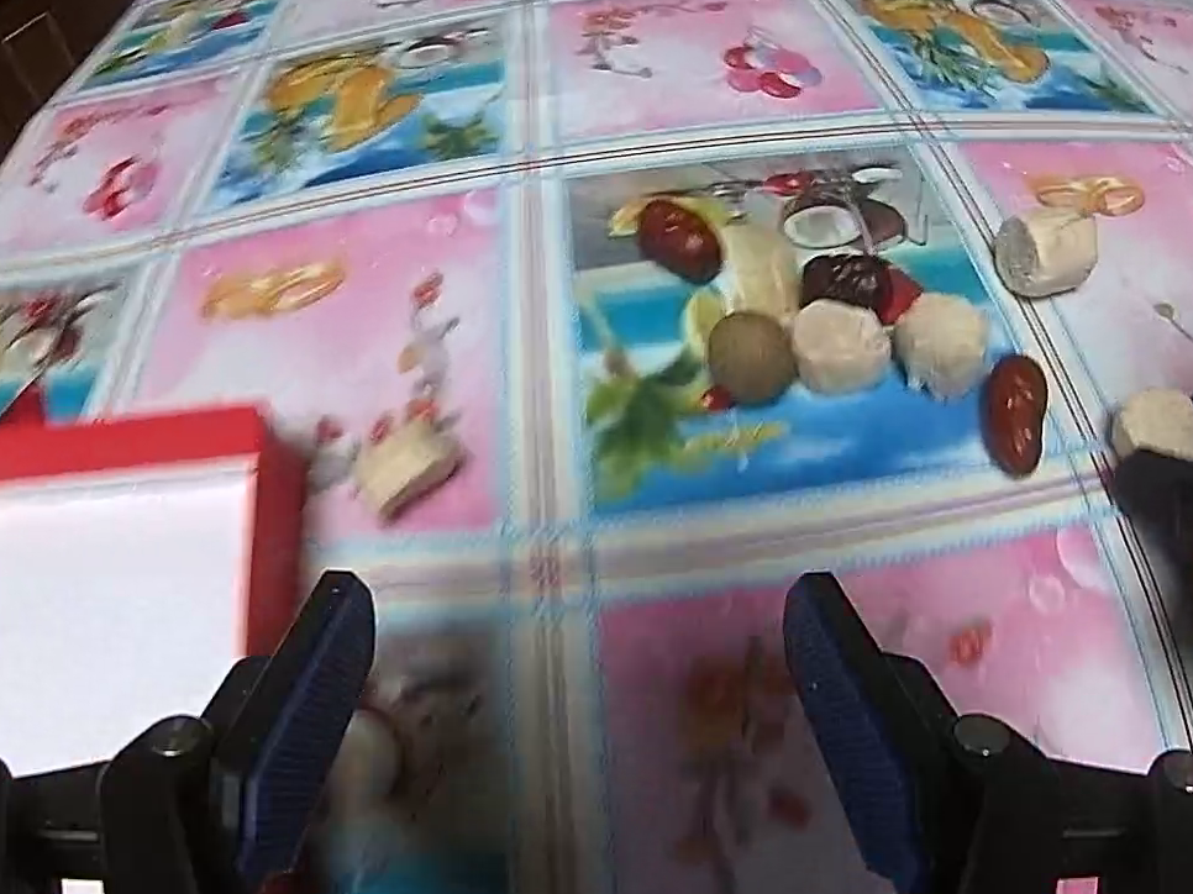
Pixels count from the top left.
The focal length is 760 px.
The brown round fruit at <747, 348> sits 7 inches from the camera.
